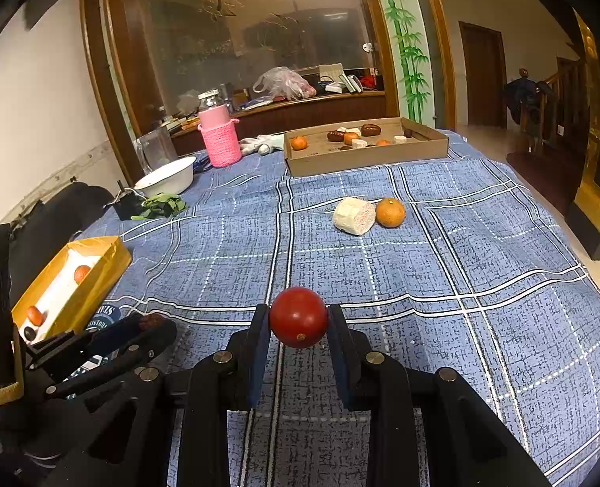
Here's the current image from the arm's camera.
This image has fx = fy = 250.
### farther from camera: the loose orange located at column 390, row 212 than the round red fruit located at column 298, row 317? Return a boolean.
True

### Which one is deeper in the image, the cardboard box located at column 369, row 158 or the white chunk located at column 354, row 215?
The cardboard box.

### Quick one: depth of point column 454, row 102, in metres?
0.690 metres.

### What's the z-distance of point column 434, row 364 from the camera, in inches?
4.9 inches.

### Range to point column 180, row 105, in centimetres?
106.2 centimetres.

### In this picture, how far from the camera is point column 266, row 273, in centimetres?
22.5 centimetres.

